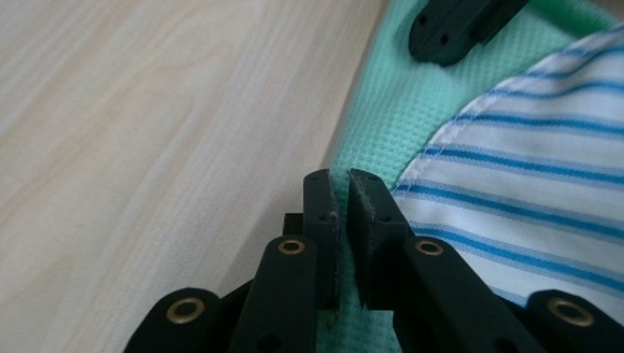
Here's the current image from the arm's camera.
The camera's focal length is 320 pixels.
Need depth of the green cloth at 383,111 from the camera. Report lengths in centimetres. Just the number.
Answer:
10.6
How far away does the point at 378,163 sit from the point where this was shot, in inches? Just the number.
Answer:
3.9
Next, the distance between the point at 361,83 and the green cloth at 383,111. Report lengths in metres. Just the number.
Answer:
0.034
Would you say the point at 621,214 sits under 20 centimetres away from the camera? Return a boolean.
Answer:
True
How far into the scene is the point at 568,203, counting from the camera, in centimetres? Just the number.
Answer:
9.3
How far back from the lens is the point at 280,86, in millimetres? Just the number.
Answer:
138
